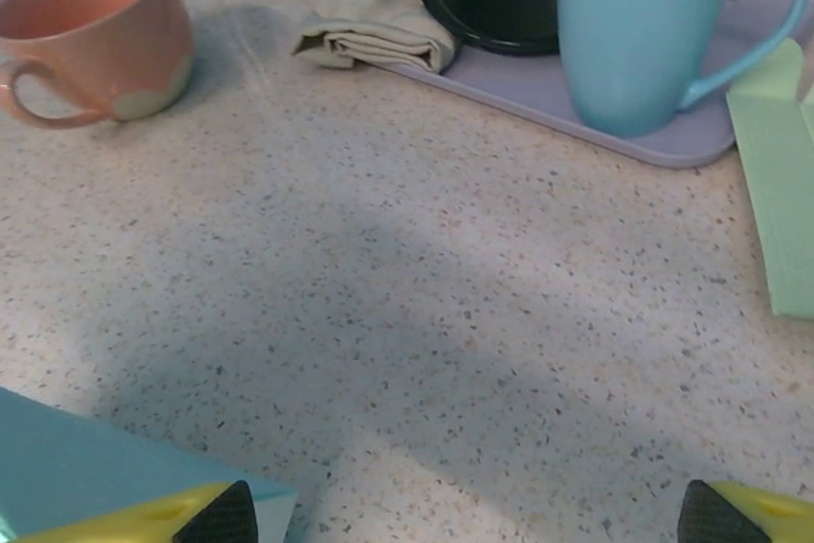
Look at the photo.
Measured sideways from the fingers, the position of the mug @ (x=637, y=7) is 79 mm right.
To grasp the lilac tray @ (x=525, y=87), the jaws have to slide right.
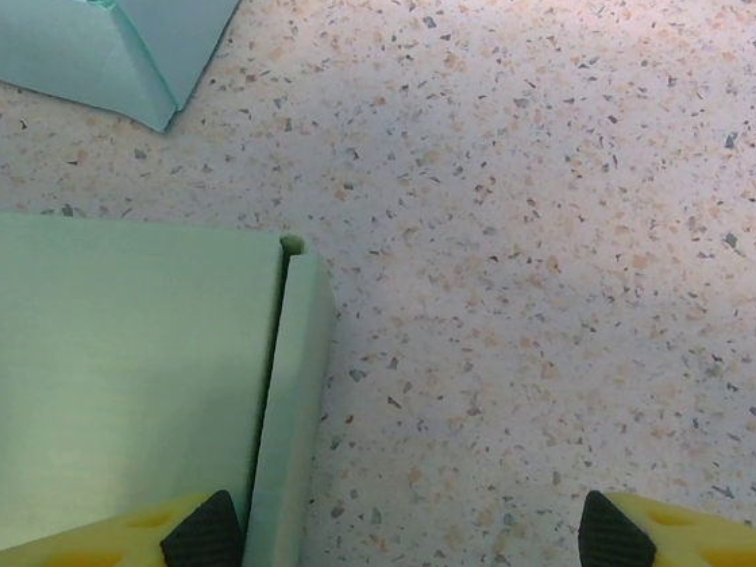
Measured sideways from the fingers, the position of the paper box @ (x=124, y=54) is 70 mm left.
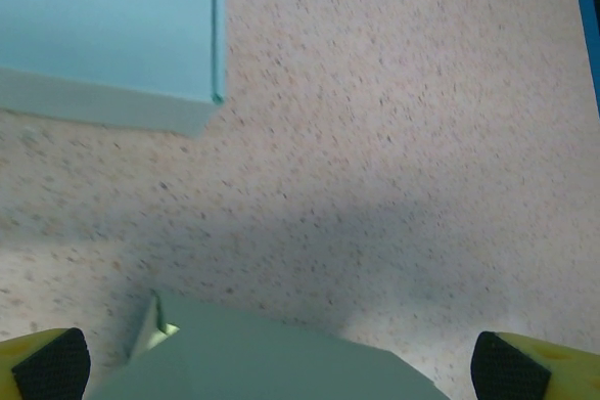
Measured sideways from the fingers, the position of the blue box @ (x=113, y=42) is 80 mm left.
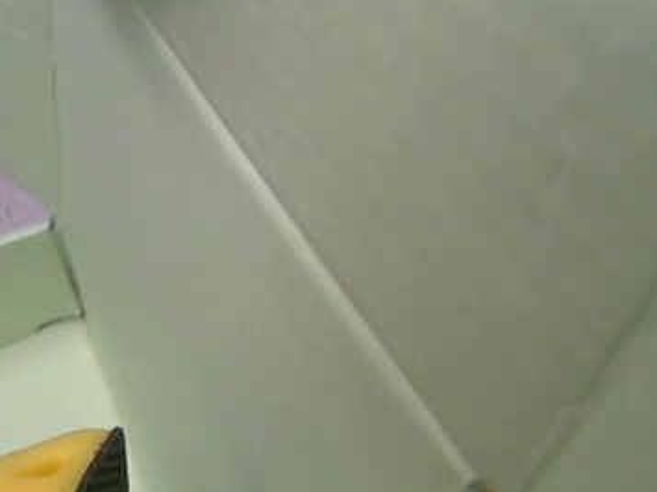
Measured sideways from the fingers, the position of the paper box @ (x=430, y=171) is 13 mm right.
